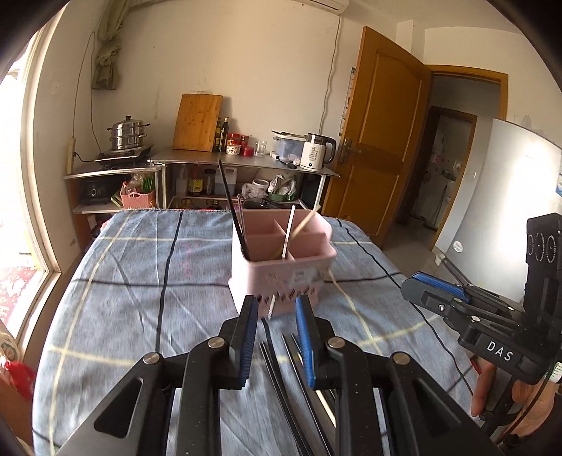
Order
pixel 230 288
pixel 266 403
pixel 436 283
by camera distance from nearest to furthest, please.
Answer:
pixel 436 283, pixel 266 403, pixel 230 288

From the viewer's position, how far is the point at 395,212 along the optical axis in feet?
5.946

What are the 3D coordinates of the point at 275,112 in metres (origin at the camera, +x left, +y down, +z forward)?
(0.025, -1.019, 1.422)

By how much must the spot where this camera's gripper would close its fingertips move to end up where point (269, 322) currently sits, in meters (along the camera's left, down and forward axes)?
(0.014, 0.085, 0.191)

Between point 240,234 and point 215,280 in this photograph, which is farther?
point 215,280

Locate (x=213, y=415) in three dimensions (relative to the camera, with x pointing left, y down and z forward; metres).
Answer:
(0.019, 0.049, 0.046)

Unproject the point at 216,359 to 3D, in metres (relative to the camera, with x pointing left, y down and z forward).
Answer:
(0.023, 0.042, 0.070)

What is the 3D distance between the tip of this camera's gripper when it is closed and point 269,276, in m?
0.163

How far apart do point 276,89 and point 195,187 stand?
0.971 m

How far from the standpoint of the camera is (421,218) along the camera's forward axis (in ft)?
10.062

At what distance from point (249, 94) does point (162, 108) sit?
0.666 metres

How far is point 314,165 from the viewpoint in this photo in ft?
4.205

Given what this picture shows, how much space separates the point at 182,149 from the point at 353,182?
4.260ft

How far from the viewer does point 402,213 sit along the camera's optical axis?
2930 mm

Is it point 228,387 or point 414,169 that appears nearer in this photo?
point 228,387

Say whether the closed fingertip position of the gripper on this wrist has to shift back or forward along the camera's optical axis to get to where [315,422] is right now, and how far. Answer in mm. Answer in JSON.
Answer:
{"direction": "forward", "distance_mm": 63}

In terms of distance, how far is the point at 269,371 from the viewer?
9.86 inches

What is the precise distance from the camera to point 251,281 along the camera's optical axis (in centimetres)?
28.9

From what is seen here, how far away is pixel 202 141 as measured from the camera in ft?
4.432

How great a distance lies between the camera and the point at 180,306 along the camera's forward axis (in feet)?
1.016

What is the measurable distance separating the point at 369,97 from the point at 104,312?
173.6 centimetres

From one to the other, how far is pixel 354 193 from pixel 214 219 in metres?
1.324

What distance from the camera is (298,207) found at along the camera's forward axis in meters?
1.727

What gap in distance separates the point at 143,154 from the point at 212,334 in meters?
1.321

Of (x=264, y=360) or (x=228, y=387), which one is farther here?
(x=264, y=360)

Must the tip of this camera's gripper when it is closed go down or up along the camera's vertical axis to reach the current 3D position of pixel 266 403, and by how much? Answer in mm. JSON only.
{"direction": "down", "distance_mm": 157}

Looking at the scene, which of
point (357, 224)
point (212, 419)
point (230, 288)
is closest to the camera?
point (212, 419)
